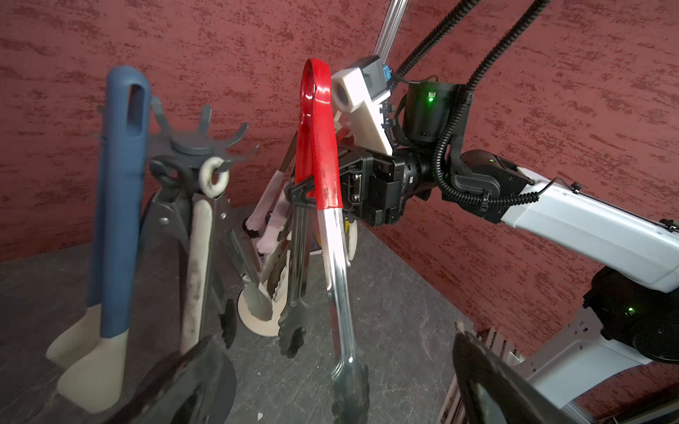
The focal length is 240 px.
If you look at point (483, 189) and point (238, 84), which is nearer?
point (483, 189)

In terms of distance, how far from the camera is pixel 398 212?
25.2cm

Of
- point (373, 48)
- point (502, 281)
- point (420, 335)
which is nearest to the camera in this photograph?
point (420, 335)

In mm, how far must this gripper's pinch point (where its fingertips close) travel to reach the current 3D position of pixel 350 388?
102

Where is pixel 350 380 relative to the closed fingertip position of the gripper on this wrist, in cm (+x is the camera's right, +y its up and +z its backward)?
(1.0, -6.4, -7.6)

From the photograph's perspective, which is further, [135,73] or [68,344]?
[68,344]

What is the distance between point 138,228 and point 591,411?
1.051 meters

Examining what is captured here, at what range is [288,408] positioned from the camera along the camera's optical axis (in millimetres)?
409

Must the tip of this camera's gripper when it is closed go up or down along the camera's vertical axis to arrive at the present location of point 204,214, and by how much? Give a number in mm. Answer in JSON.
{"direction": "up", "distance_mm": 48}

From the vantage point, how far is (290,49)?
0.572 m

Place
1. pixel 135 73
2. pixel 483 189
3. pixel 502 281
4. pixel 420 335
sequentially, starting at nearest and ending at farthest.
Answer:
pixel 135 73
pixel 483 189
pixel 420 335
pixel 502 281

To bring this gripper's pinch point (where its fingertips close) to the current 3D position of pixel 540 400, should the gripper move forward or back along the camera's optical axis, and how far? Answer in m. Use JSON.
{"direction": "back", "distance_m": 0.033}

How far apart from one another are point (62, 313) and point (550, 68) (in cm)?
106.2

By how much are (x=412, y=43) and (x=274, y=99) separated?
1.498 feet

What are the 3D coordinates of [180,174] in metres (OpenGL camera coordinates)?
(-0.099, 0.021, -0.152)

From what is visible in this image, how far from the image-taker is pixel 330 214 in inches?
7.29

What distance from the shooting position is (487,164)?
10.86 inches

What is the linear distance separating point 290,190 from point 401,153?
0.130 metres

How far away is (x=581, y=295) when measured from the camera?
58.6 cm

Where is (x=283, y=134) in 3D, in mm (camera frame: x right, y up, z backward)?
(-158, 212, -708)

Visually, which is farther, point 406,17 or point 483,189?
point 406,17

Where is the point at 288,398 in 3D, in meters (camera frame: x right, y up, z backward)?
(-0.086, -0.310, -0.420)

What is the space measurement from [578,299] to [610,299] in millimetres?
403

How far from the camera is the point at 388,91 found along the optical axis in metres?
0.230

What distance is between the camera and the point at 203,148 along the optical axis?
0.521 ft

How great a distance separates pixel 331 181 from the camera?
0.189 meters

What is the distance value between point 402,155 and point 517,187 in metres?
0.127
